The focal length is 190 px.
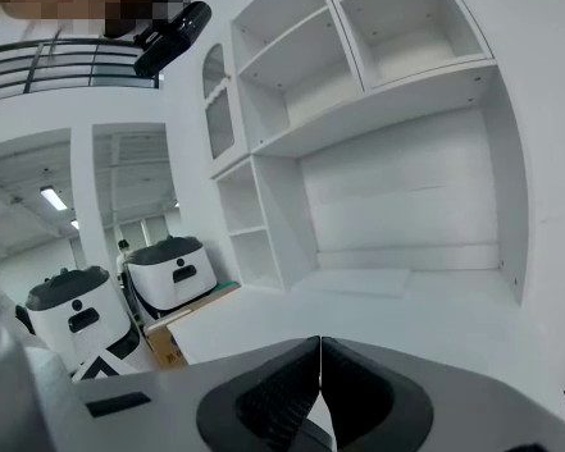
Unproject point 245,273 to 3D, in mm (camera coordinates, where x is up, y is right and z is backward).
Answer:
(-213, -173, -876)

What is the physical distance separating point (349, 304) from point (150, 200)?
16.047 ft

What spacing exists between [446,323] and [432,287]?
16.7 centimetres

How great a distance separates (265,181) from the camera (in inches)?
26.82

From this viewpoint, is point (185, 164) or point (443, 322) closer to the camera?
point (443, 322)

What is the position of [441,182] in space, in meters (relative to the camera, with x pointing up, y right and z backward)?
(0.147, 0.474, -0.465)

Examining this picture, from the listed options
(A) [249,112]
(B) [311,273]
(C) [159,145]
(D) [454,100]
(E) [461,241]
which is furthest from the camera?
(C) [159,145]

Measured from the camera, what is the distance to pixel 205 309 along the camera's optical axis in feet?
2.364

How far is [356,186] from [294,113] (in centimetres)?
42.0

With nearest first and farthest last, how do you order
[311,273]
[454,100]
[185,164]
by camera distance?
1. [454,100]
2. [311,273]
3. [185,164]

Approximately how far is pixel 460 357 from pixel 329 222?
0.636m

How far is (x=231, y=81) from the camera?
2.138 ft

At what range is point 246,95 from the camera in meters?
0.658

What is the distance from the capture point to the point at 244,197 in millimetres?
931

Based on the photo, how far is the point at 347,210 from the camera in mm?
709

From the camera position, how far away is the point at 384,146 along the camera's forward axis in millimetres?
571

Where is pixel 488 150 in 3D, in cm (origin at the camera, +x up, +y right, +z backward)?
(24.0, 56.6, -34.7)

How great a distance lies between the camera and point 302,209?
2.622 feet

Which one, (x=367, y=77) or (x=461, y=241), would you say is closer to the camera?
(x=367, y=77)

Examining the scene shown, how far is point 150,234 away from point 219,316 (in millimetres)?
4920

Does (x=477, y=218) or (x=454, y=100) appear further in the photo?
(x=477, y=218)

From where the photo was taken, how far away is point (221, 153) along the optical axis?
2.508 ft

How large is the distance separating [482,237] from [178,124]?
88.77 inches
